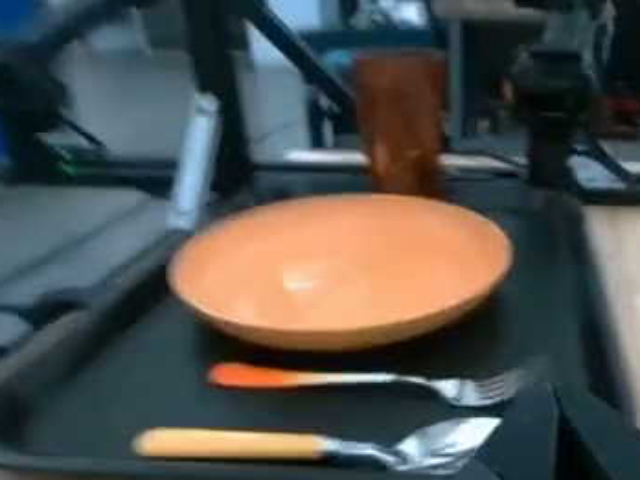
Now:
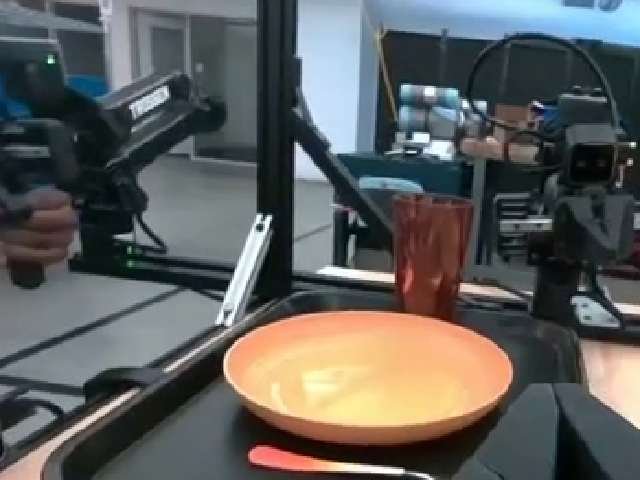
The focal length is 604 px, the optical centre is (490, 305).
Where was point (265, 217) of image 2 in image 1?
[206, 97]
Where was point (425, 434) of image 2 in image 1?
[417, 331]
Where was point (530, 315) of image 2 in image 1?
[525, 183]
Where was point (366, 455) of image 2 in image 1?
[351, 361]
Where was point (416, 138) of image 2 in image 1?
[381, 1]
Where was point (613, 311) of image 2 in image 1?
[617, 170]
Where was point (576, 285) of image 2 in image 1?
[573, 145]
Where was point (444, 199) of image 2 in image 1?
[409, 53]
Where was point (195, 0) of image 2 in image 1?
out of view
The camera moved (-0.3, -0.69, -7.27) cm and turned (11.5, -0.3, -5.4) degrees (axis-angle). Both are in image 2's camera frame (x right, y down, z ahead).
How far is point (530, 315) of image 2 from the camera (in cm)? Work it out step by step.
Match in image 1: (525, 183)
Lens distortion: small
Corrected for the turn = (525, 183) rotated by (-11.5, 0.3, 5.4) degrees = (533, 310)
Parallax in y = 310 − 315 = -5 px, too small to triangulate
Depth by eye ≈ 74.8 cm
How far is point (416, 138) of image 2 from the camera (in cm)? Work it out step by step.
Match in image 1: (381, 1)
Lens distortion: small
Corrected for the turn = (381, 1) rotated by (-11.5, 0.3, 5.4) degrees = (414, 133)
Parallax in y = 133 − 138 = -5 px, too small to triangulate
Depth by eye ≈ 270.8 cm
